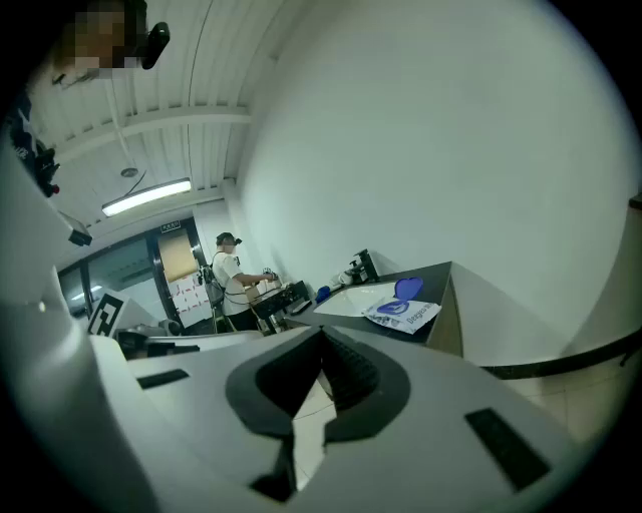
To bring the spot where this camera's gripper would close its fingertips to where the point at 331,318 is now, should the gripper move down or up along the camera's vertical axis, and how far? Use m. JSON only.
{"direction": "down", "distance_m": 0.214}

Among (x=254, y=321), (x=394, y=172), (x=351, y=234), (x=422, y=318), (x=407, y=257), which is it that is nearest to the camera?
(x=422, y=318)

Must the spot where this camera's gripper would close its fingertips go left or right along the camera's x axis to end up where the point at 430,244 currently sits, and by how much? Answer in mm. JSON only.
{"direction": "right", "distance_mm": 490}

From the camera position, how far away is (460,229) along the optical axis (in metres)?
0.477

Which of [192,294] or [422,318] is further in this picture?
[192,294]

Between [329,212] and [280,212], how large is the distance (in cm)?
70.9

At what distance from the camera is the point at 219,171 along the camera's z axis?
85.14 inches

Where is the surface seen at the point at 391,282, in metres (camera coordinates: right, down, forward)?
(0.336, 0.138, 0.686)

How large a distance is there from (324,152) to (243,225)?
2.109 m

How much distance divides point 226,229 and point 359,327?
2.882 metres

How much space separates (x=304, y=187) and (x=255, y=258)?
68.65 inches

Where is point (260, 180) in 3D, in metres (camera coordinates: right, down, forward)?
(-0.750, -0.884, 1.666)

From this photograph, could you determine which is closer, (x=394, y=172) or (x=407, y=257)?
(x=394, y=172)

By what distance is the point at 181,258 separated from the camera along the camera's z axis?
2.239 metres

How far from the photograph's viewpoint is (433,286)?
1.444ft

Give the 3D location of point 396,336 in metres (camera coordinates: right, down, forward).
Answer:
(0.178, 0.197, 0.313)

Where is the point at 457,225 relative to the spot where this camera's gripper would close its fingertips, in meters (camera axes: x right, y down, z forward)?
(0.550, -0.163, 0.375)

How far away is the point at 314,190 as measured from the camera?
1039mm

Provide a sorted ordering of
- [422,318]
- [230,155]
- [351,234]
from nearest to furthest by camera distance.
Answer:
[422,318] < [351,234] < [230,155]

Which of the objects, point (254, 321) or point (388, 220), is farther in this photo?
point (254, 321)

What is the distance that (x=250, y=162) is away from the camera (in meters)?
1.789

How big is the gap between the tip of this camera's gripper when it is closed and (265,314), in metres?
1.290

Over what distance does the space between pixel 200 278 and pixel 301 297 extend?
3.554ft

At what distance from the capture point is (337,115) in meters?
0.700

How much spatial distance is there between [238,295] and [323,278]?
0.904 m

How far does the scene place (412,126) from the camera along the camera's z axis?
1.546 feet

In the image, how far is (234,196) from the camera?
2457mm
